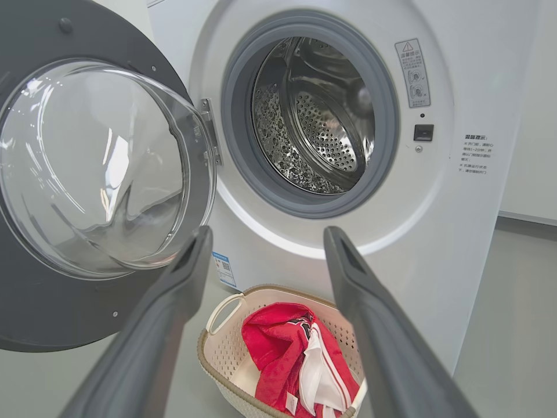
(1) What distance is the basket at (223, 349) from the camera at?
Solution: Approximately 553 millimetres.
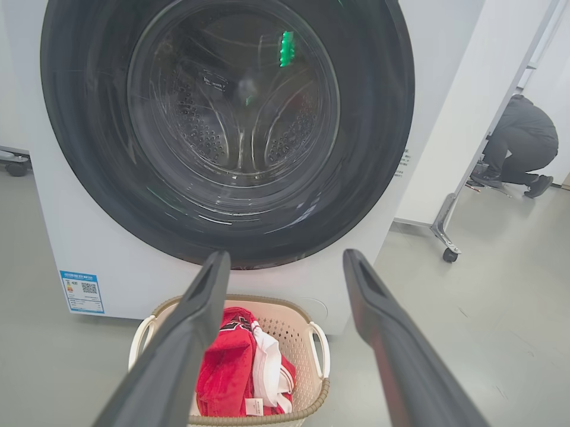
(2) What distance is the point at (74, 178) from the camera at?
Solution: Approximately 422 millimetres.
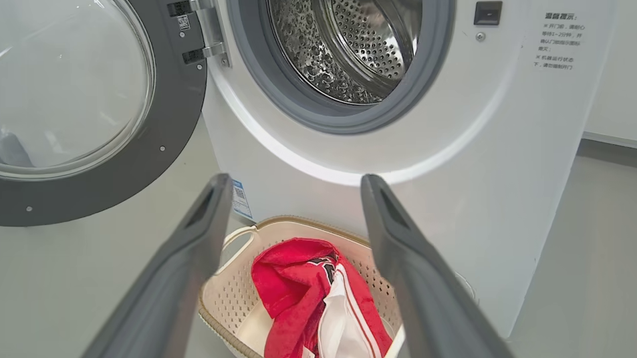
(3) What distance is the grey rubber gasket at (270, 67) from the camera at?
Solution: Approximately 543 millimetres.
